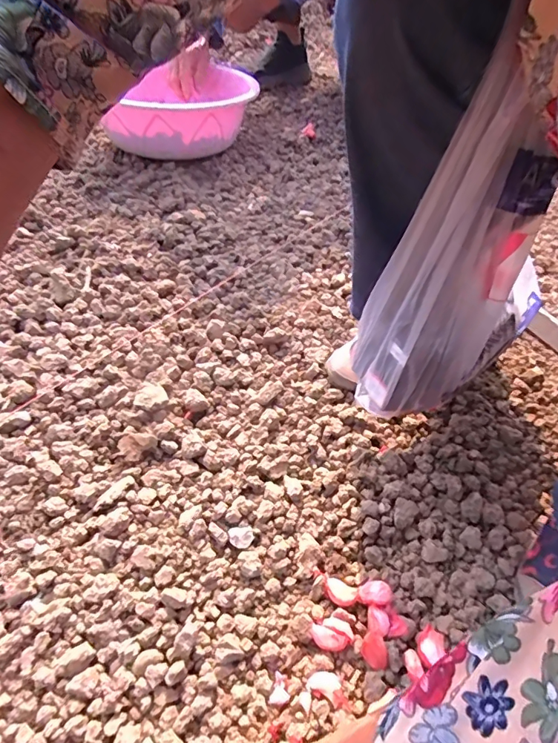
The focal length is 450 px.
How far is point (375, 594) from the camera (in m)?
0.392
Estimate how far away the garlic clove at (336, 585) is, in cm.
40.4
